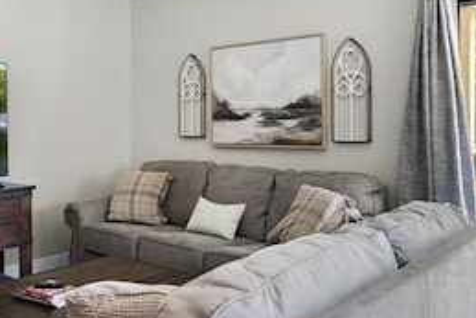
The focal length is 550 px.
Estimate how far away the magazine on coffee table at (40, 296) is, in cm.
248.2
